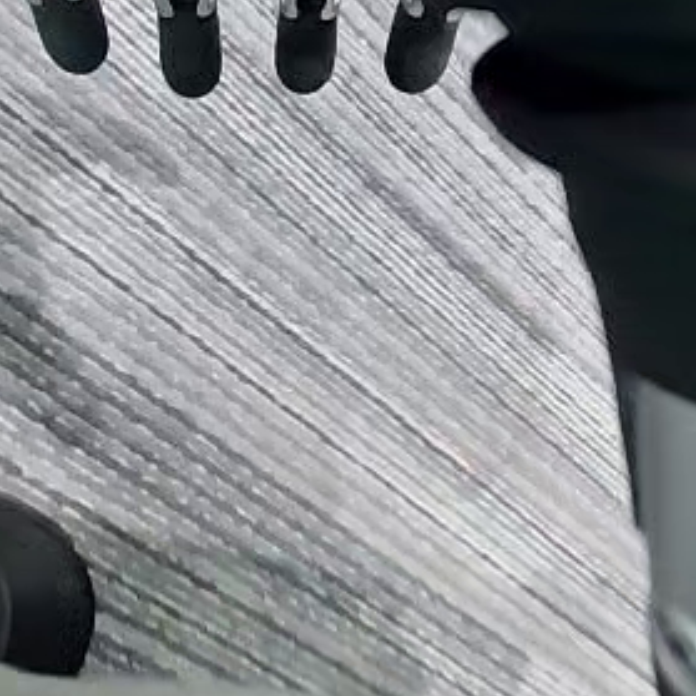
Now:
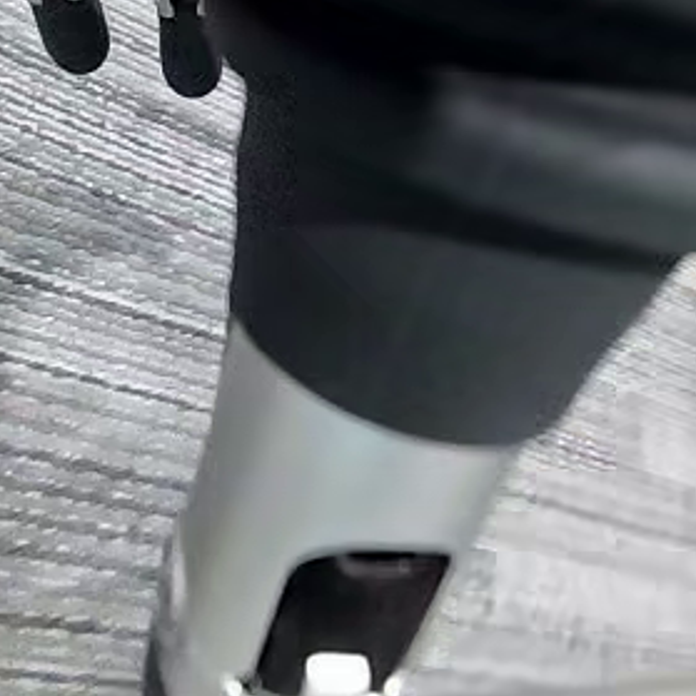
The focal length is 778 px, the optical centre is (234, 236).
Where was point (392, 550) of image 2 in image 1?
moved
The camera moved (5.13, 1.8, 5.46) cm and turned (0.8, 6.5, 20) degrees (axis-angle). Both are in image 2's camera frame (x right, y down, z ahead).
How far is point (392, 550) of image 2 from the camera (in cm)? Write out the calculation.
Match in image 1: it moved, so can't triangulate
Depth by eye: about 6.5 cm
